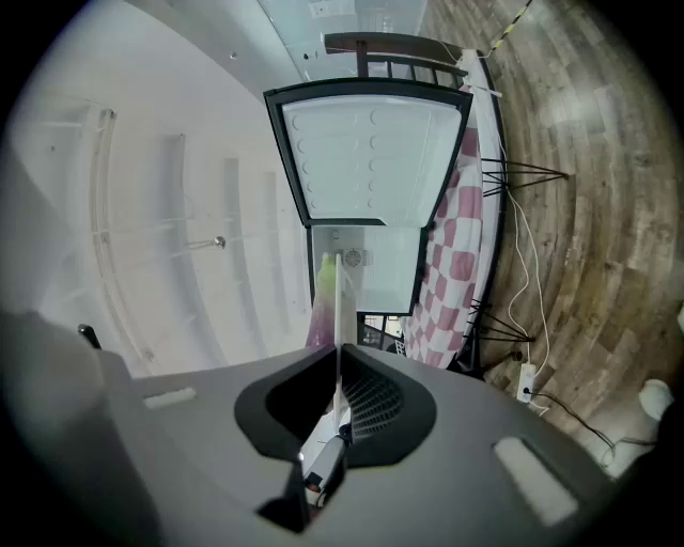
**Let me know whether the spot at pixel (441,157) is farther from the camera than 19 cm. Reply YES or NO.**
YES

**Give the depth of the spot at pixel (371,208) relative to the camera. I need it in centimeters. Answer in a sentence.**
Its depth is about 49.1 cm.

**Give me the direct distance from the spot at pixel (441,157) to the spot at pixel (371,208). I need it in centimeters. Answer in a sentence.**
The distance is about 24.9 cm.

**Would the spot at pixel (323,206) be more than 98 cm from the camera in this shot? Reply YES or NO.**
NO

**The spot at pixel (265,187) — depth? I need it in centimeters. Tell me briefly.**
About 351.1 cm from the camera.

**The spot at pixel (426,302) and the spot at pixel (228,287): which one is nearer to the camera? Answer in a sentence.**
The spot at pixel (426,302) is closer.

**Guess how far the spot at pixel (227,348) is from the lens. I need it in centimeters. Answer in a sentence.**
I'd estimate 283.2 cm.

